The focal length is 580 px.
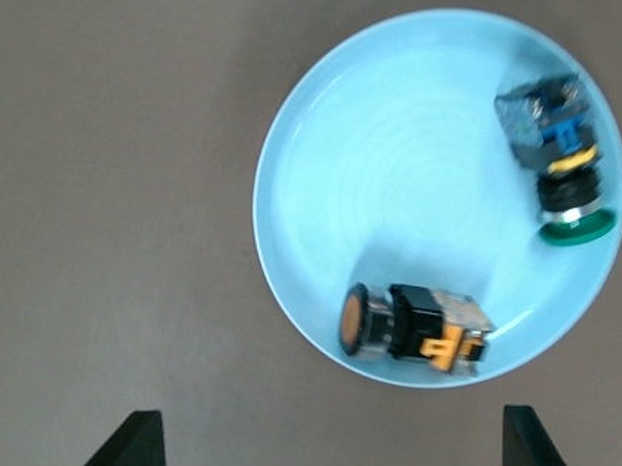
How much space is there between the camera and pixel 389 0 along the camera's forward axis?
0.265 m

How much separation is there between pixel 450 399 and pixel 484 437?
0.105 ft

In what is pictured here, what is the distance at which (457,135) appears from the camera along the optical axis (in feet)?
0.918

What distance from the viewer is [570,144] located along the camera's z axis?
249 millimetres

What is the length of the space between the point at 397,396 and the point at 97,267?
167 millimetres

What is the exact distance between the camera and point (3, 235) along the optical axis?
284mm

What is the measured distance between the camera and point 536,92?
24.8 cm

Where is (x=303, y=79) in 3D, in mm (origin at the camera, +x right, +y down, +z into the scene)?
(-3, -68, 253)

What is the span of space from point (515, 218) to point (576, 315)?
0.059m

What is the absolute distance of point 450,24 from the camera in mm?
256

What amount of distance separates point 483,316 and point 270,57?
0.163 metres

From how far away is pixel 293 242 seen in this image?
0.287 m

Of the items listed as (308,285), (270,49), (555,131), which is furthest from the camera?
(308,285)

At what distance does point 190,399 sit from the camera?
0.308 meters

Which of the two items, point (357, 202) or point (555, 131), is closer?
point (555, 131)

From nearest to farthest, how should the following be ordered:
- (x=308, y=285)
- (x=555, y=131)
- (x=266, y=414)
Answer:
(x=555, y=131)
(x=308, y=285)
(x=266, y=414)

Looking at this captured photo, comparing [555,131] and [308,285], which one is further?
[308,285]

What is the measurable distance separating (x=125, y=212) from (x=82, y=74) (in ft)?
0.216

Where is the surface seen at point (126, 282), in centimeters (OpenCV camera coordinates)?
(-8.9, 2.4, 29.2)

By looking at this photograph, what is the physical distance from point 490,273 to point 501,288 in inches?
0.41

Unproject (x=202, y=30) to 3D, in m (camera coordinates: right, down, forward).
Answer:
(-0.049, -0.093, 0.266)

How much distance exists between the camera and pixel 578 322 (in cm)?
30.8

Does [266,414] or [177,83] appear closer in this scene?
[177,83]
